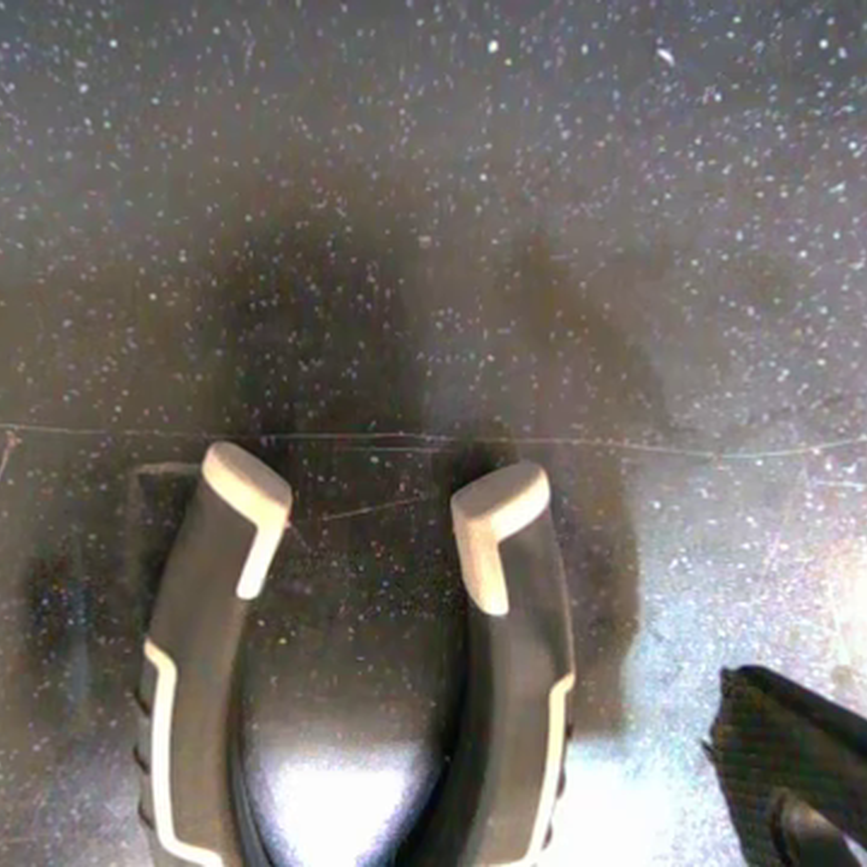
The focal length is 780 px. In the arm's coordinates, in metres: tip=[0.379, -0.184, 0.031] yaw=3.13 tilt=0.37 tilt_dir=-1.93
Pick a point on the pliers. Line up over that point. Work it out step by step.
Pliers: pixel (485, 827)
Going straight down, the gripper lands at: (315, 669)
Offset right in the image: about 0.022 m
Offset up in the image: about -0.016 m
Image right, in the arm's axes = (cos(yaw), sin(yaw)) = (cos(3.13), sin(3.13)) = (-1.000, 0.012)
Image up, in the arm's axes = (-sin(yaw), cos(yaw)) = (-0.012, -1.000)
Move = offset right * image right + offset up * image up = 0.022 * (-1.000, 0.012) + (-0.016) * (-0.012, -1.000) = (-0.022, 0.016) m
Goal = tip + move = (0.379, -0.184) + (-0.022, 0.016) = (0.357, -0.168) m
Length of the move = sqrt((-0.022)^2 + 0.016^2) = 0.027 m
Lined up already (within 0.02 m)? 0.027 >= 0.02, so no
